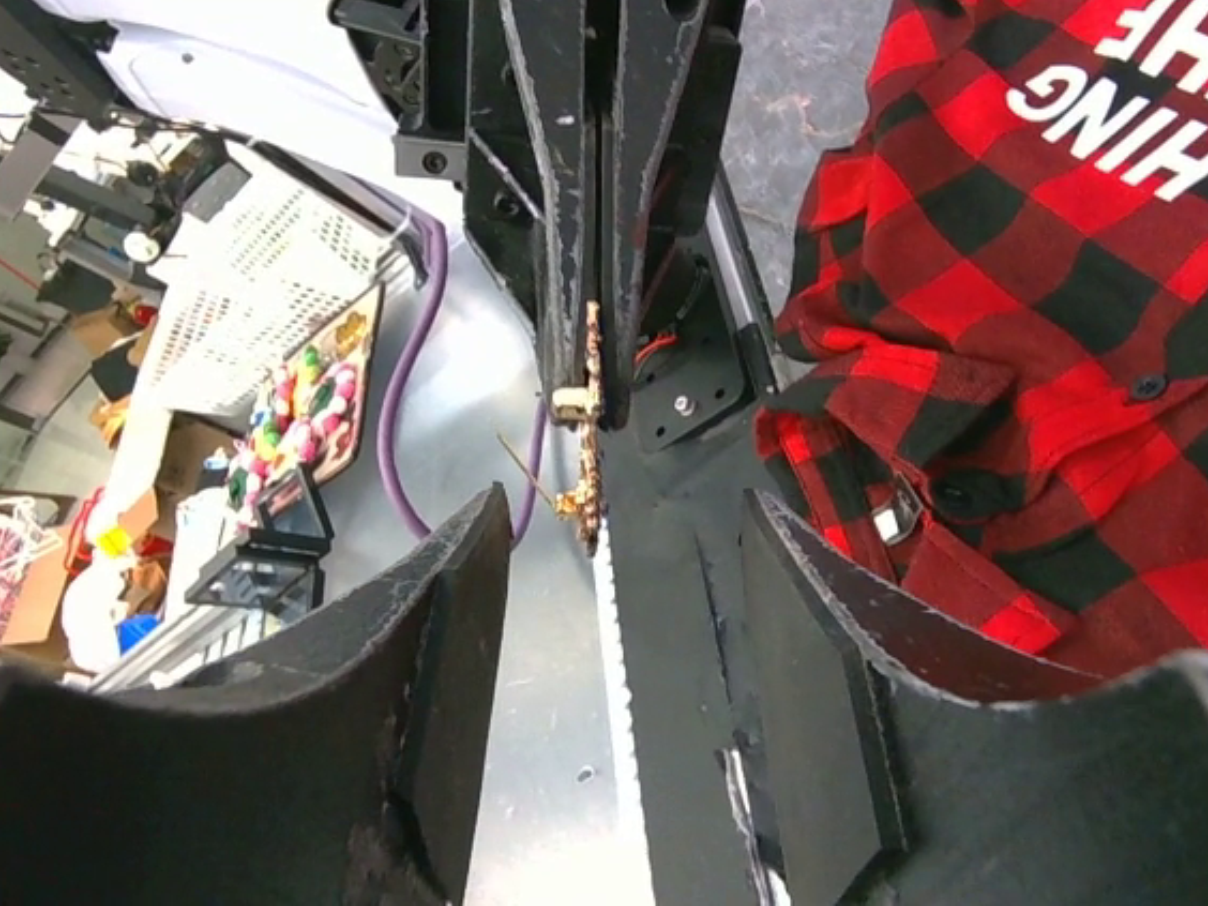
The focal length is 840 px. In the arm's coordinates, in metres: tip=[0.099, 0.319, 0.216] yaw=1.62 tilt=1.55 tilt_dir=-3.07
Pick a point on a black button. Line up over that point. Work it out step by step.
Black button: pixel (1146, 386)
Where the gripper would land: (625, 511)
Gap right in the picture: about 0.078 m
Gap up in the picture: about 0.106 m
Picture right, in the arm's axes = (cos(yaw), sin(yaw)) = (cos(1.62), sin(1.62)) = (-0.049, 0.999)
Picture up, in the arm's axes = (-sin(yaw), cos(yaw)) = (-0.999, -0.049)
Move = gap right * picture right + gap up * picture up = 0.078 * (-0.049, 0.999) + 0.106 * (-0.999, -0.049) = (-0.110, 0.073) m
New position = tip + move = (0.099, 0.319) + (-0.110, 0.073) = (-0.011, 0.392) m
Length of the move = sqrt((-0.110)^2 + 0.073^2) = 0.132 m
Lined up before moving (within 0.02 m)? 0.132 >= 0.02, so no
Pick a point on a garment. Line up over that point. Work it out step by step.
Garment: pixel (1057, 307)
Where the gripper would land: (625, 511)
Gap right in the picture: about 0.064 m
Gap up in the picture: about 0.151 m
Picture right, in the arm's axes = (cos(yaw), sin(yaw)) = (cos(1.62), sin(1.62)) = (-0.049, 0.999)
Picture up, in the arm's axes = (-sin(yaw), cos(yaw)) = (-0.999, -0.049)
Move = gap right * picture right + gap up * picture up = 0.064 * (-0.049, 0.999) + 0.151 * (-0.999, -0.049) = (-0.154, 0.057) m
New position = tip + move = (0.099, 0.319) + (-0.154, 0.057) = (-0.055, 0.376) m
Length of the move = sqrt((-0.154)^2 + 0.057^2) = 0.164 m
Lined up before moving (within 0.02 m)? 0.164 >= 0.02, so no
